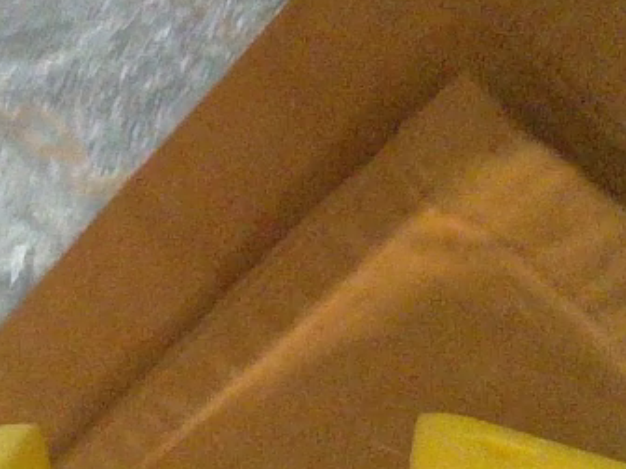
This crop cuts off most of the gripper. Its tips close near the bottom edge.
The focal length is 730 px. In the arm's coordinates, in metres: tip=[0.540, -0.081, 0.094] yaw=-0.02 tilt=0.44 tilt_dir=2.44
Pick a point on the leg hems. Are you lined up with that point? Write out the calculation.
Leg hems: at (462, 291)
Spot straight below the gripper: (340, 286)
Offset right in the image ≈ 0.025 m
Offset up in the image ≈ 0.001 m
Image right, in the arm's axes = (cos(yaw), sin(yaw)) = (cos(-0.02), sin(-0.02)) = (1.000, -0.020)
Image up, in the arm's axes = (-sin(yaw), cos(yaw)) = (0.020, 1.000)
Move = offset right × image right + offset up × image up = 0.025 × (1.000, -0.020) + 0.001 × (0.020, 1.000) = (0.025, 0.001) m
Goal = tip + move = (0.540, -0.081) + (0.025, 0.001) = (0.565, -0.080) m
Length of the move = √(0.025² + 0.001²) = 0.025 m
Lined up (within 0.02 m)? 0.025 ≥ 0.02, so no
